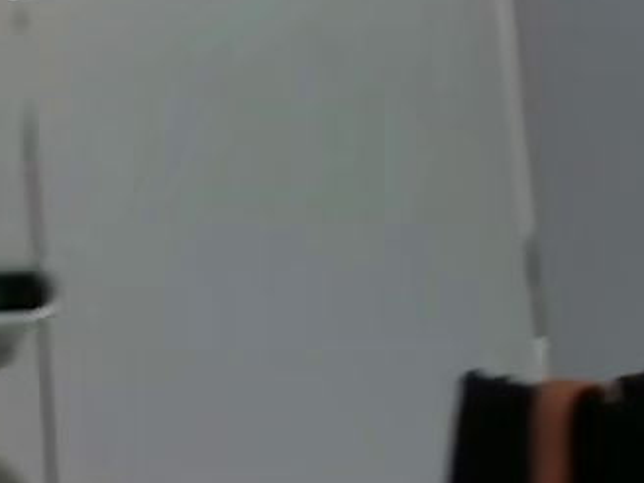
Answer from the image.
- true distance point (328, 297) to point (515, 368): 17 cm
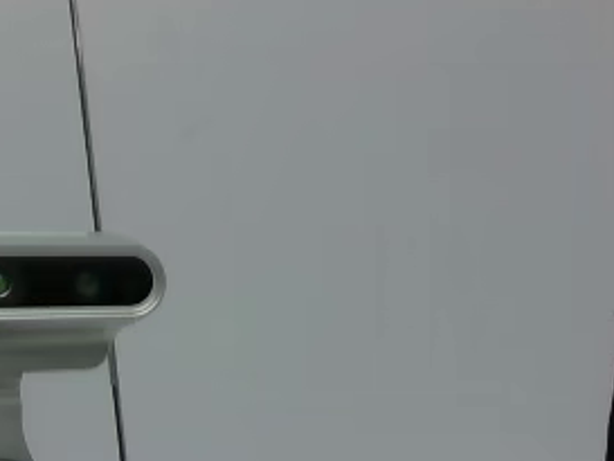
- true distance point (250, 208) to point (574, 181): 21 cm
